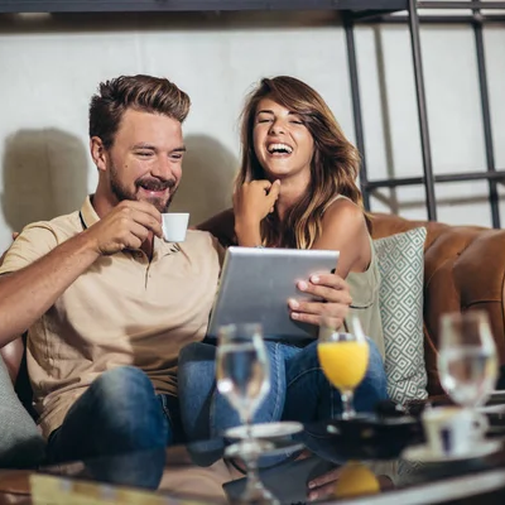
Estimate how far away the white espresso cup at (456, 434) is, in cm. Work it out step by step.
Edges: (424, 430), (483, 430)
Actual span ~ 8.3 cm
Apparent span = 483 - 424 = 59 px
Focal length ~ 1070 px
Depth = focal length * actual span / apparent span = 1070 * 8.3 / 59 = 150.5 cm
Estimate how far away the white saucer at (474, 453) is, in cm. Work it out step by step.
Edges: (401, 455), (501, 449)
Actual span ~ 13.7 cm
Apparent span = sqrt((501 - 401)**2 + (455 - 449)**2) = 100 px
Depth = focal length * actual span / apparent span = 1070 * 13.7 / 100 = 146.6 cm
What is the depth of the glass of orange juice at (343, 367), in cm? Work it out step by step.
Edges: (321, 327), (354, 416)
Actual span ~ 15.3 cm
Apparent span = sqrt((354 - 321)**2 + (416 - 327)**2) = 95 px
Depth = focal length * actual span / apparent span = 1070 * 15.3 / 95 = 172.3 cm
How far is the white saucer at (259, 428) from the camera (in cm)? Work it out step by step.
Edges: (224, 433), (303, 427)
Actual span ~ 12.6 cm
Apparent span = sqrt((303 - 224)**2 + (433 - 427)**2) = 79 px
Depth = focal length * actual span / apparent span = 1070 * 12.6 / 79 = 170.7 cm
